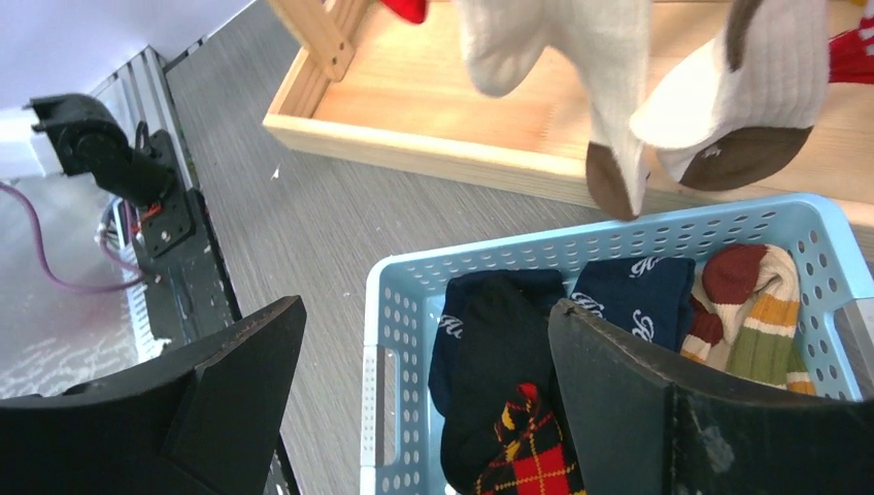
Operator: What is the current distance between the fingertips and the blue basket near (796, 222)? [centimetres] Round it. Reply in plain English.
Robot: Looks like 25 cm.
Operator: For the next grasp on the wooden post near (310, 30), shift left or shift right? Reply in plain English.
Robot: I'm going with left.
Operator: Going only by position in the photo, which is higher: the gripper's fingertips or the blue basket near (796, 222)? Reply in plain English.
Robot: In the photo, the blue basket near (796, 222) appears higher than the gripper's fingertips.
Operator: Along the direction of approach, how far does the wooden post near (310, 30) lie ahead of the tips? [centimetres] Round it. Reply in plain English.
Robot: Looks like 40 cm.
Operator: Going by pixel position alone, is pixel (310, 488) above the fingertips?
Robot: No.
